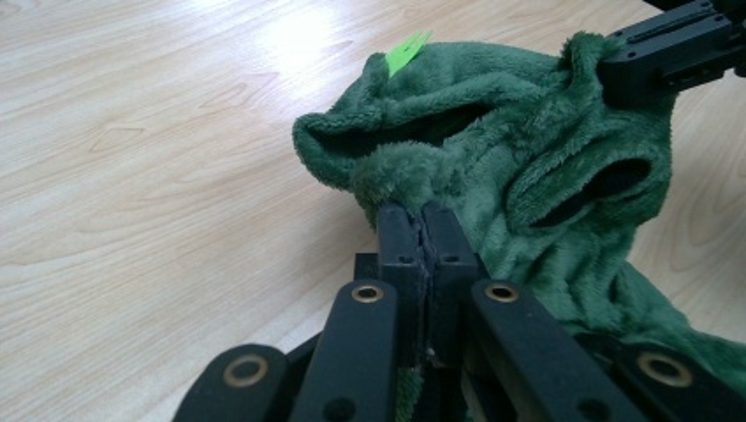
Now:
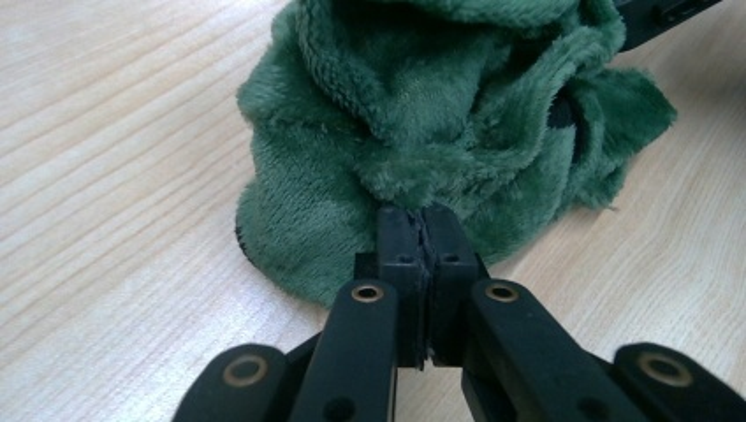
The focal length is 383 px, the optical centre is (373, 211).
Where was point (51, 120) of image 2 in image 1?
hidden
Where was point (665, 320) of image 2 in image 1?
out of view
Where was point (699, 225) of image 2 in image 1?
out of view
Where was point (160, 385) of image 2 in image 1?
out of view
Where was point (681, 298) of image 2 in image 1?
out of view
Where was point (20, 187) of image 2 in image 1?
out of view
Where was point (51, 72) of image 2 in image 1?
[236, 311]
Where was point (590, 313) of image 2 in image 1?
out of view
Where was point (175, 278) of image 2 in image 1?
out of view
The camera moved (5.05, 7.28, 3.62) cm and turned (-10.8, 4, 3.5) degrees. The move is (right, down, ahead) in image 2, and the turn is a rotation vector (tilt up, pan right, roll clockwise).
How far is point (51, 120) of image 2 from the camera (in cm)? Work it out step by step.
Same point in image 1: hidden, so can't triangulate
Depth ≈ 14.3 cm
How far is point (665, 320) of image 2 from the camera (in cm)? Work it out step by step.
Same point in image 1: out of view, so can't triangulate
Depth ≈ 14.5 cm
